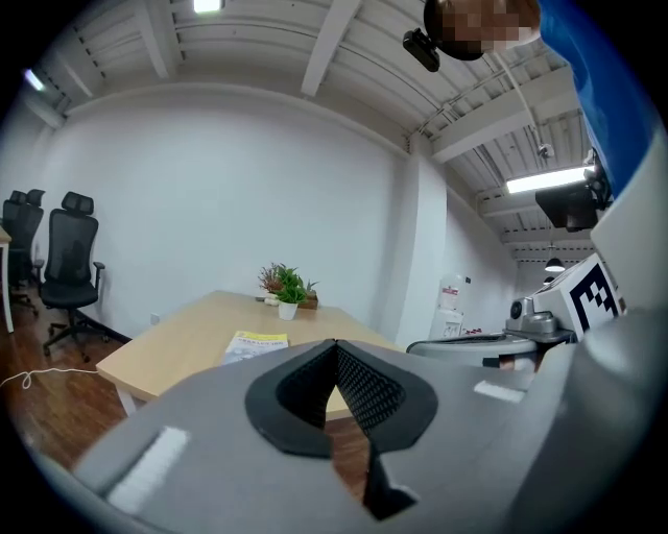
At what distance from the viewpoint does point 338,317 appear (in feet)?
3.46

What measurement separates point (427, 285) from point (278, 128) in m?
2.12

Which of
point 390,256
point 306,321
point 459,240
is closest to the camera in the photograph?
point 306,321

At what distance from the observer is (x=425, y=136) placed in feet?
5.10

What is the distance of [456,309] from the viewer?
1.66 meters

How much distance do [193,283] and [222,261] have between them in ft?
0.95

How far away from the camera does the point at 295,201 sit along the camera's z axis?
123.2 centimetres

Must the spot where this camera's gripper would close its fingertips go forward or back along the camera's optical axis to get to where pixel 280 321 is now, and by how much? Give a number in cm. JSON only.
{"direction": "forward", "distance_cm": 63.1}

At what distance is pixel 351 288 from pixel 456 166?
2603 millimetres

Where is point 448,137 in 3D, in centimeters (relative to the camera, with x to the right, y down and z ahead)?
(139.9, -153.4, 131.4)

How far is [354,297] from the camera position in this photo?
4.724 feet

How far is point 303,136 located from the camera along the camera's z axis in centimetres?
122.9

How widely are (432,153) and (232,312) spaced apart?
2598mm

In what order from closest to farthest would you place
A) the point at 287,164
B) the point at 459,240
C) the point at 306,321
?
the point at 306,321 → the point at 287,164 → the point at 459,240

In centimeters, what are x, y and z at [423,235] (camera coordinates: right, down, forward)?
(92.6, -29.5, 145.0)

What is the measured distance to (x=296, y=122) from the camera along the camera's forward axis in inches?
47.29

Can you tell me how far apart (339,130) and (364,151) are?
1.147ft

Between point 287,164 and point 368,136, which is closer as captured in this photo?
point 287,164

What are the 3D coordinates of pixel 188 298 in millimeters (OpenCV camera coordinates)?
(-1088, 264, 929)

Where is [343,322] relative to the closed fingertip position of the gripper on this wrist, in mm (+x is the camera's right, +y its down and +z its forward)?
(66, 317, 839)

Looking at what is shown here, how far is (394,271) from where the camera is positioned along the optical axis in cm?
156.6

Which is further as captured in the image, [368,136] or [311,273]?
[368,136]

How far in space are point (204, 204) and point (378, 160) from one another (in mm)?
1758

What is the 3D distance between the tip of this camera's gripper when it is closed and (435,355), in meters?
0.08

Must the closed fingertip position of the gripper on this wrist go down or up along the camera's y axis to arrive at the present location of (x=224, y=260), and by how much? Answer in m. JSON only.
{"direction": "up", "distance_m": 0.083}

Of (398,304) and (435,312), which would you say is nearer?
(398,304)

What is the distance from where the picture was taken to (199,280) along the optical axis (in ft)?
3.18
